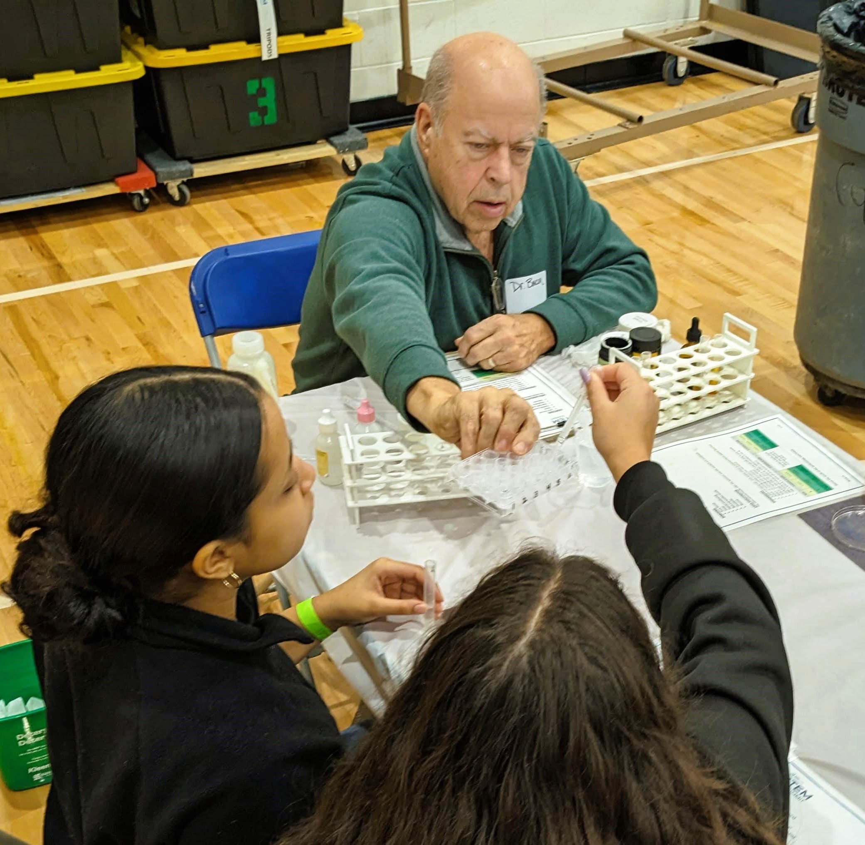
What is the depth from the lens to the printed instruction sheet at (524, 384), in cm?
166.5
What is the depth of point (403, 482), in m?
1.413
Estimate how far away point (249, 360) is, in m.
1.703
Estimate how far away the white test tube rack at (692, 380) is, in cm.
158.5
